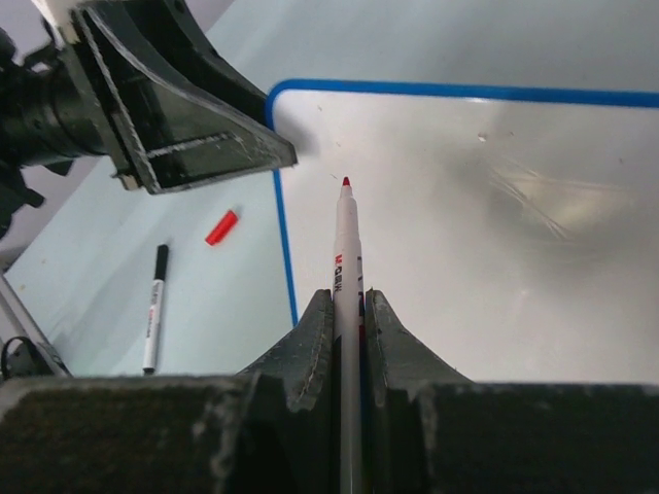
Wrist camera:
From the camera's point of view, is pixel (139, 82) more than 0.1m away?
Answer:
Yes
Estimate the camera's range to pixel (117, 103). Measure in m. A rough figure will do.
Answer:
0.24m
Checking: how far is pixel (139, 82) from pixel (470, 98) (m)? A rough figure will do.
Answer:
0.17m
depth from camera for pixel (152, 127)
Measure in m. A rough figure will do.
Answer:
0.25m
